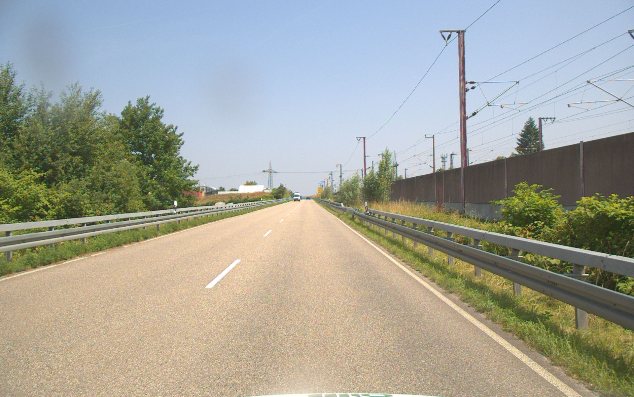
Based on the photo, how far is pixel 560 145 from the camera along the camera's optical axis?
21074mm

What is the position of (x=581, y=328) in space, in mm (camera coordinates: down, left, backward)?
(1507, -3094, -6366)

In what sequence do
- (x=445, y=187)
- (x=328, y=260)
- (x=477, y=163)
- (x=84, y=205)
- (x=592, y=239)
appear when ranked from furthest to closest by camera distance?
1. (x=445, y=187)
2. (x=477, y=163)
3. (x=84, y=205)
4. (x=328, y=260)
5. (x=592, y=239)

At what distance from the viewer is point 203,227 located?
26809mm

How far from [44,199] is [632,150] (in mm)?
19901

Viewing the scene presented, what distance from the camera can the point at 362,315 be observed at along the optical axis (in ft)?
23.0

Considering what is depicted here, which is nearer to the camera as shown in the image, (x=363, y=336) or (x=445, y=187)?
(x=363, y=336)

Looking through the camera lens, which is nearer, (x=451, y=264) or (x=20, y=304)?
(x=20, y=304)

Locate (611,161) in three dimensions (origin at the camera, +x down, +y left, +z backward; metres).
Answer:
(-1.05, -9.56, -17.65)

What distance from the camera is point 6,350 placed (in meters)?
5.32

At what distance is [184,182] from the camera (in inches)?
1456

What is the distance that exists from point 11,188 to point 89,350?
14.9m

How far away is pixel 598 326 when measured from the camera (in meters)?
6.43

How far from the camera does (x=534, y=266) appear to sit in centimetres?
703

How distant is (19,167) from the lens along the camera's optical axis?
2037 centimetres

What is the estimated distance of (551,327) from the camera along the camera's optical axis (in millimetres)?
5926

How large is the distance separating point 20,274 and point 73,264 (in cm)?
151

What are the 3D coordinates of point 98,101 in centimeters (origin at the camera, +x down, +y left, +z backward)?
(-376, 947, -2256)

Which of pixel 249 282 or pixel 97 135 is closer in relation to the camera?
pixel 249 282

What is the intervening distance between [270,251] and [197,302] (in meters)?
7.33

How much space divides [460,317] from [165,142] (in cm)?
3162

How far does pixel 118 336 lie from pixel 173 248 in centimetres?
1060

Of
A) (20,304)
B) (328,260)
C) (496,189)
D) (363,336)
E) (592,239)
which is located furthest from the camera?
(496,189)
